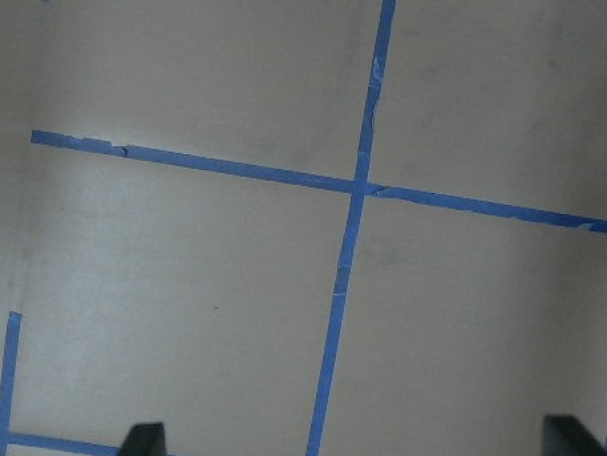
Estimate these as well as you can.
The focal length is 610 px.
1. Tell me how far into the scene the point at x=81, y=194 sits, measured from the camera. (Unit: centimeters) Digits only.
46.8
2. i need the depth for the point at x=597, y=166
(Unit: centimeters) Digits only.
46.9
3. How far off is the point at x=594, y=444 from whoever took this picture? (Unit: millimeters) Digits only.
129
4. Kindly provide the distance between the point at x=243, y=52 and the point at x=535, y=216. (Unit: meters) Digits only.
0.256
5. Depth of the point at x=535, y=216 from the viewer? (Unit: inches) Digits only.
18.7
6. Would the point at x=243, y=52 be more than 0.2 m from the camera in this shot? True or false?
true
